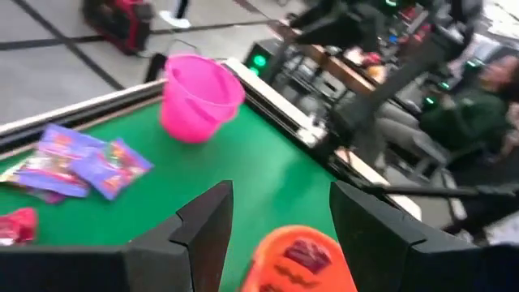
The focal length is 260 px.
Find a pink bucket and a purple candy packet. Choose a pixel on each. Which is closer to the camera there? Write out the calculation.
Pink bucket: at (188, 105), depth ≈ 43.6 cm
Purple candy packet: at (114, 165), depth ≈ 39.3 cm
Compare the depths: 39.3 < 43.6
Closer: purple candy packet
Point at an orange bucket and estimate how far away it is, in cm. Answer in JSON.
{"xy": [298, 264], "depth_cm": 35.3}
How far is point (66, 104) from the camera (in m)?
1.444
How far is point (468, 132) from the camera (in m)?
1.631
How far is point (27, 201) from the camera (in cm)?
31.3
